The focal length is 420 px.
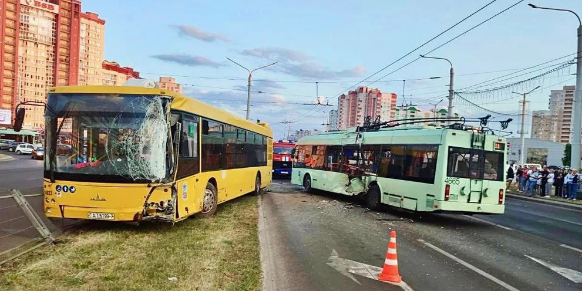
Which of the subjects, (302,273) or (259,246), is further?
(259,246)

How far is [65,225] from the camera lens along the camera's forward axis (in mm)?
9105

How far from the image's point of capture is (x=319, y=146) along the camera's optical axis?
61.7 feet

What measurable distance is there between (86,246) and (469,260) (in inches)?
267

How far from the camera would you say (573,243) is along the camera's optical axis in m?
9.71

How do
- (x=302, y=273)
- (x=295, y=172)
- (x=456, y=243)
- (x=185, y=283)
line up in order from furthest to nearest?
(x=295, y=172)
(x=456, y=243)
(x=302, y=273)
(x=185, y=283)

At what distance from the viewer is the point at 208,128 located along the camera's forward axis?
10376 mm

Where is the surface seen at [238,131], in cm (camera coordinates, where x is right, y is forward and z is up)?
(-170, 1368, 45)

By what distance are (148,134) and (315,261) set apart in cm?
388

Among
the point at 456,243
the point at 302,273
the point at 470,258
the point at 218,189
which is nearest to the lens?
the point at 302,273

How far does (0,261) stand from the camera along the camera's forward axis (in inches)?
235

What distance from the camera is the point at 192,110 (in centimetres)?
923

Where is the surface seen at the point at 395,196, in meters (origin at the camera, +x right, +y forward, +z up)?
(3.26, 13.08, -1.60)

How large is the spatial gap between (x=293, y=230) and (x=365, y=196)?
544 centimetres

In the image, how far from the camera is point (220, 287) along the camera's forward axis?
545 centimetres

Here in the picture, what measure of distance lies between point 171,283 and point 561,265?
6.71 meters

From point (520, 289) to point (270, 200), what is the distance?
1094 centimetres

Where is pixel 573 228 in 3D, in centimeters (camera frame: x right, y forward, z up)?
(812, 1206, -239)

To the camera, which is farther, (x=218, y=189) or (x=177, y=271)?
(x=218, y=189)

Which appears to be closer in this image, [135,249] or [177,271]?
[177,271]

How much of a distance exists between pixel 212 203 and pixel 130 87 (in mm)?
3909

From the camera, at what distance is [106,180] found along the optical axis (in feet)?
25.9

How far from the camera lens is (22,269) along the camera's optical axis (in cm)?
572
